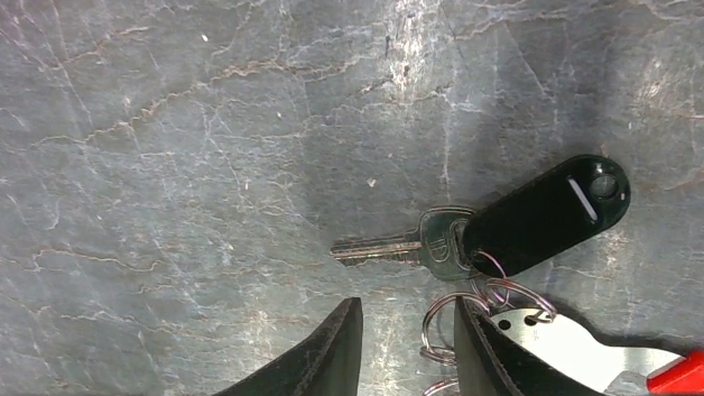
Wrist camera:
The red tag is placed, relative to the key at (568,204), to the right in this shot.
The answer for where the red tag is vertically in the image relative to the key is down.
